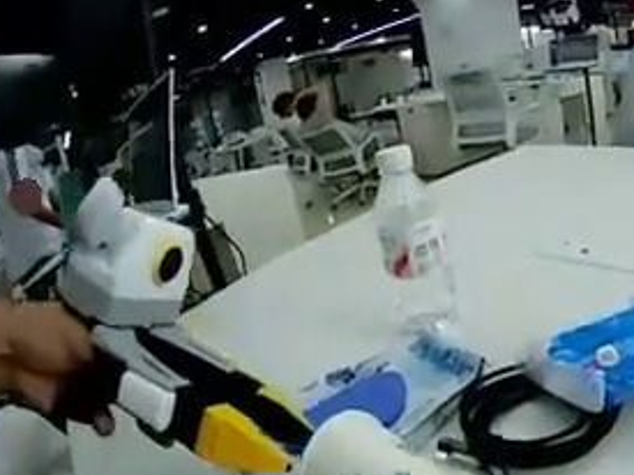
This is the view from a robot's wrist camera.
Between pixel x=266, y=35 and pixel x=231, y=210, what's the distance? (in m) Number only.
5.00
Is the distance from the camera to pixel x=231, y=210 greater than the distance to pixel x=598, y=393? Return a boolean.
True
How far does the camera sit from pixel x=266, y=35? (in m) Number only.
6.56
